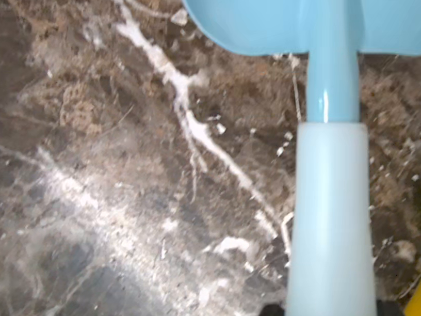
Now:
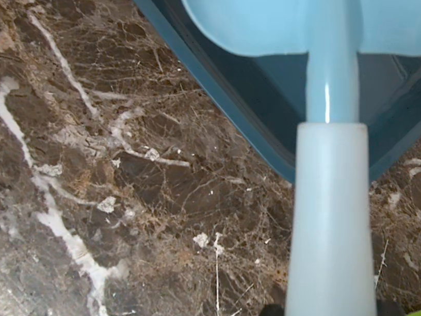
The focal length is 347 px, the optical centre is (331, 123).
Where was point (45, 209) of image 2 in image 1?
[123, 21]
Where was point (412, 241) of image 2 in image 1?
out of view
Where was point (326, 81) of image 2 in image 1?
moved
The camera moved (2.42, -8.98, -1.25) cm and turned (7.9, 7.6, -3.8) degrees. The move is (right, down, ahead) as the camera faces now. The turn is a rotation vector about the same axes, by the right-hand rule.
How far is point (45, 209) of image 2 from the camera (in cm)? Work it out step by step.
In image 1: (123, 21)
Lens distortion: small, but non-square pixels can throw off triangulation
Depth ~ 21.6 cm
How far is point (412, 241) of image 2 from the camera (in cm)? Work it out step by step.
In image 1: out of view, so can't triangulate
Depth ~ 28.0 cm
